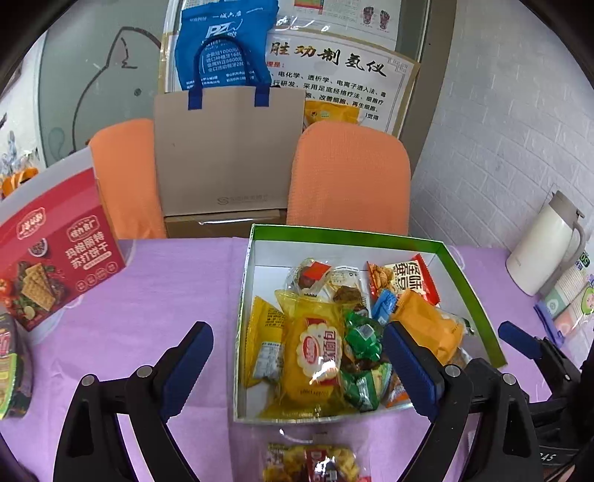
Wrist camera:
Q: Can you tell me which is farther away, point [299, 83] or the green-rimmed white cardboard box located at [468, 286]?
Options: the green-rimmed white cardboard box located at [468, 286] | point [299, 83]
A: point [299, 83]
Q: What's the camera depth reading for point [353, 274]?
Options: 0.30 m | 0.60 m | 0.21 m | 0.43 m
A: 0.30 m
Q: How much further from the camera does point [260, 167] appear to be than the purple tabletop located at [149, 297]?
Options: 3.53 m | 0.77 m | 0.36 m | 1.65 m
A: 0.36 m
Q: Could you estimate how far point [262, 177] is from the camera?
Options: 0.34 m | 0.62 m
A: 0.62 m
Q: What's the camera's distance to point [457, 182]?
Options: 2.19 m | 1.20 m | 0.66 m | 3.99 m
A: 0.66 m
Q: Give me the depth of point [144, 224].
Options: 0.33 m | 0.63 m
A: 0.63 m
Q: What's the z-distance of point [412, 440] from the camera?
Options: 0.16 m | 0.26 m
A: 0.16 m
